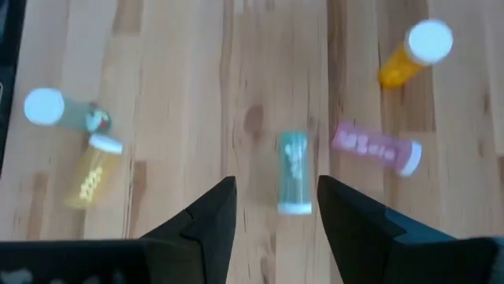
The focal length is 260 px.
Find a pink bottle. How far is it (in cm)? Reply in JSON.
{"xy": [398, 152], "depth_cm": 20.8}
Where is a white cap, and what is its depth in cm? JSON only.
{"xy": [429, 36], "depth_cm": 16.1}
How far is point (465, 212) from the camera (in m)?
0.201
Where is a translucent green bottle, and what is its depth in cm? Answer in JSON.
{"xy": [294, 200], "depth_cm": 20.7}
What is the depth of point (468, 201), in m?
0.201
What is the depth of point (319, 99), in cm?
22.4
